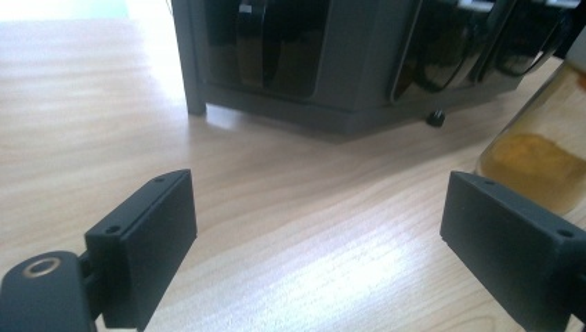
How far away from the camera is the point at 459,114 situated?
278 millimetres

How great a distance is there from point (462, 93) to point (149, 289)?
27.6 cm

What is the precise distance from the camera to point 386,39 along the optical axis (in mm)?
168

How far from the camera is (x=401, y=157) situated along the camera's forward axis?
0.22 m

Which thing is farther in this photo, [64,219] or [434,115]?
[434,115]

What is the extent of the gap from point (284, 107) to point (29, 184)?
152mm

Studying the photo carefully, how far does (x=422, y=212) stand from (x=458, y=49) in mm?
102

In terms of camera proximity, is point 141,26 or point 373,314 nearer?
point 373,314

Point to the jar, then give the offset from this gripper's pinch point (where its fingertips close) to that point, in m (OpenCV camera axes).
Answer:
[546, 154], offset (0.132, -0.014, 0.052)

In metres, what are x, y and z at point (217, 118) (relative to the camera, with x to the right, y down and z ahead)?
(-0.056, -0.036, 0.225)

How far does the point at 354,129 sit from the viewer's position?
20.2 cm

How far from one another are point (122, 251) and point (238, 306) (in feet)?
0.26

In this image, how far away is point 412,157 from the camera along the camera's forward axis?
0.22 metres

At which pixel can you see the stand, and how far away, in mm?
(332,62), 176 mm

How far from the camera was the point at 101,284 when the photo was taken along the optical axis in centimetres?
6.4

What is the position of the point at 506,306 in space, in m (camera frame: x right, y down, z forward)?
(0.053, 0.035, 0.074)

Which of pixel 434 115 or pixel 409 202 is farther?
pixel 434 115

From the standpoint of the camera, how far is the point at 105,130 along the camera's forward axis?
201mm

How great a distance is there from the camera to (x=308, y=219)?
166 millimetres
